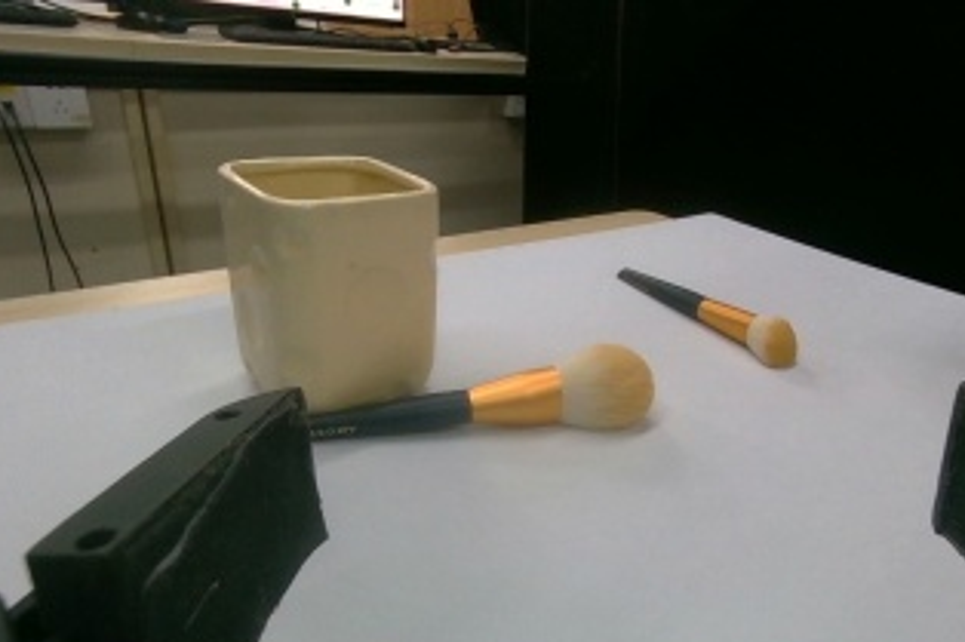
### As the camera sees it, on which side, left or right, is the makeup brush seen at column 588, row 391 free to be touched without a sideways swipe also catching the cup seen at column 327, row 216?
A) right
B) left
A

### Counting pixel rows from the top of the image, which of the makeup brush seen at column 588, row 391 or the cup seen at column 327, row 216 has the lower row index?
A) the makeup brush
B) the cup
B

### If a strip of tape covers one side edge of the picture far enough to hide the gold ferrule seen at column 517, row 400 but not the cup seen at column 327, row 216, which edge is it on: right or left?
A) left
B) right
B

